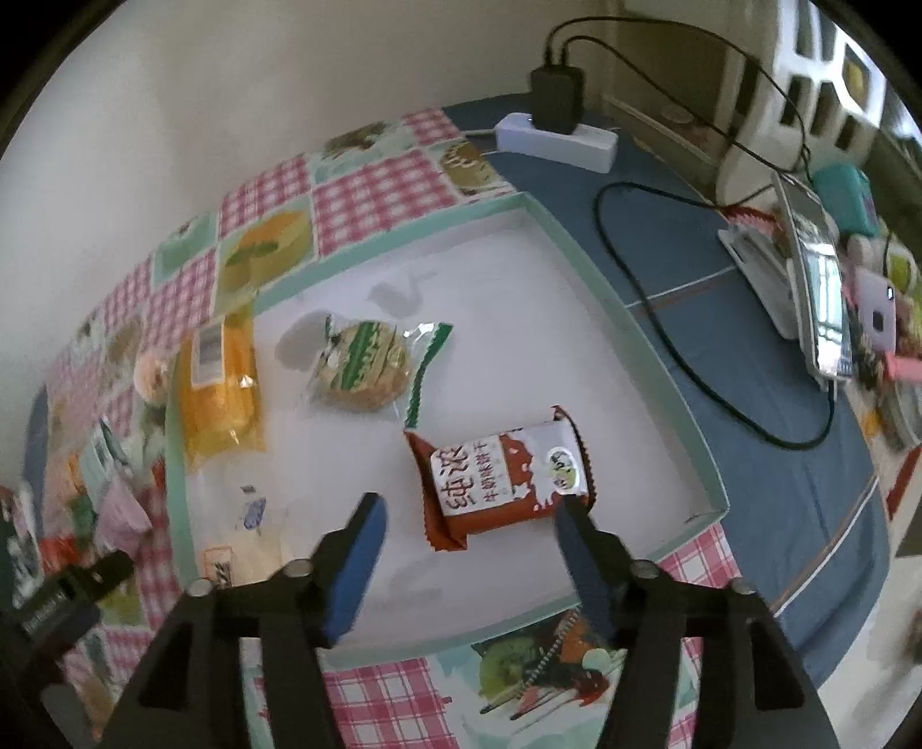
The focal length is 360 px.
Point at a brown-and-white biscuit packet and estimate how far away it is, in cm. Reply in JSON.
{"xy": [502, 479], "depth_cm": 14.8}
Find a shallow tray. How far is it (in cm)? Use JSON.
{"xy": [646, 346], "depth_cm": 16.1}
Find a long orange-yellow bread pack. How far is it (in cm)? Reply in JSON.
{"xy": [222, 392], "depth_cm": 17.4}
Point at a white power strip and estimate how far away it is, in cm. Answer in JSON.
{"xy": [556, 139], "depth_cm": 25.1}
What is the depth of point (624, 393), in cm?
18.0
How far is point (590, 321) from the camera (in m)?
0.198
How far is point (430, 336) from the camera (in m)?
0.203
